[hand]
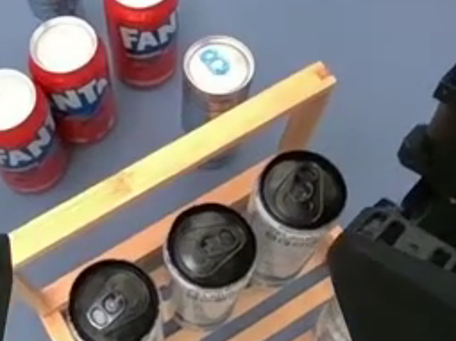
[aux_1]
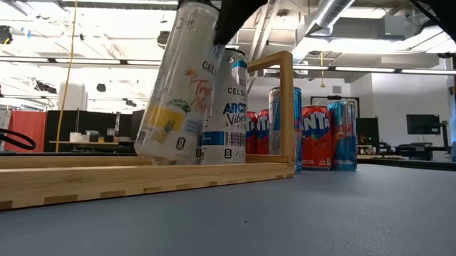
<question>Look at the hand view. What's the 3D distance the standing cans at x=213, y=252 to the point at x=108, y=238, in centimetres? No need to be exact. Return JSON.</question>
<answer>{"estimate_cm": 18}</answer>
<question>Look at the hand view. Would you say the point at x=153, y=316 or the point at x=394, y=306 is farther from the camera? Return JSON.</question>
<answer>{"estimate": "point at x=153, y=316"}</answer>
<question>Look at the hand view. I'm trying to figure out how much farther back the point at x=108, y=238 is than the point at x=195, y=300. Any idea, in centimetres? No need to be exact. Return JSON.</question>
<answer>{"estimate_cm": 14}</answer>
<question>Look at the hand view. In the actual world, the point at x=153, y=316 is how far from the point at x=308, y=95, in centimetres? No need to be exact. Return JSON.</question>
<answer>{"estimate_cm": 17}</answer>
